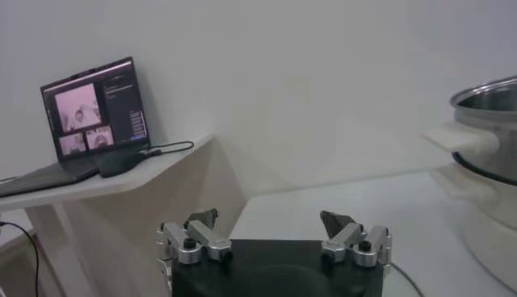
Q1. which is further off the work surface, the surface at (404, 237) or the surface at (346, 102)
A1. surface at (346, 102)

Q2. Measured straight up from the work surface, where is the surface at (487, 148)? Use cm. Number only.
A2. 18.6

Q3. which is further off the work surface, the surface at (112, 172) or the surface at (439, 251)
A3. surface at (112, 172)

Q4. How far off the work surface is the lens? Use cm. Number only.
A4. 31.6

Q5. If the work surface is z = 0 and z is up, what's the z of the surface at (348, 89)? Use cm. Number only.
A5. 22.7

